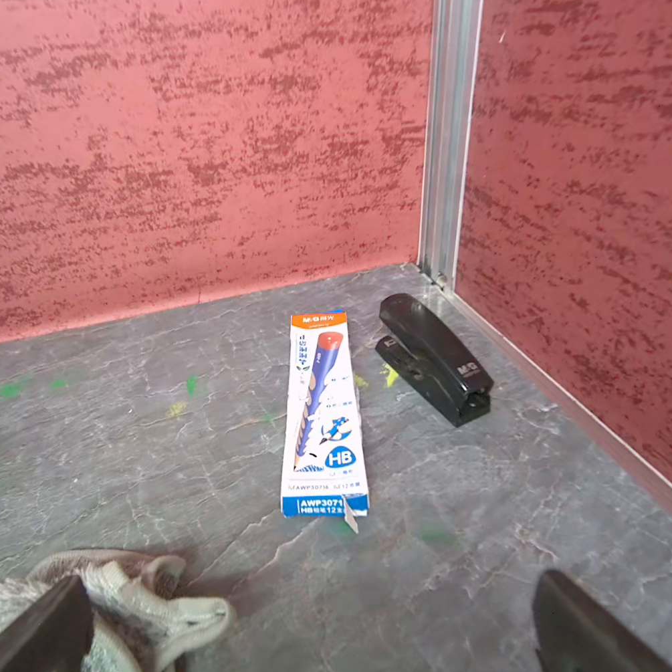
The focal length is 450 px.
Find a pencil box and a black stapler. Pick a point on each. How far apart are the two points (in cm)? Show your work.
Pencil box: at (323, 417), depth ~ 30.4 cm
Black stapler: at (434, 358), depth ~ 32.1 cm
Difference in the image plane ~ 8.8 cm
Depth difference = 32.1 - 30.4 = 1.7 cm
Straight-line distance = sqrt(difference in the image plane**2 + depth difference**2) = sqrt(8.8**2 + 1.7**2) = 9.0 cm
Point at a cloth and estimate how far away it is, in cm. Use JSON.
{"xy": [119, 639], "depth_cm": 18.1}
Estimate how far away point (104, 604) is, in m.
0.19
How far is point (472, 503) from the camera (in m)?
0.26
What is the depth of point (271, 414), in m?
0.34
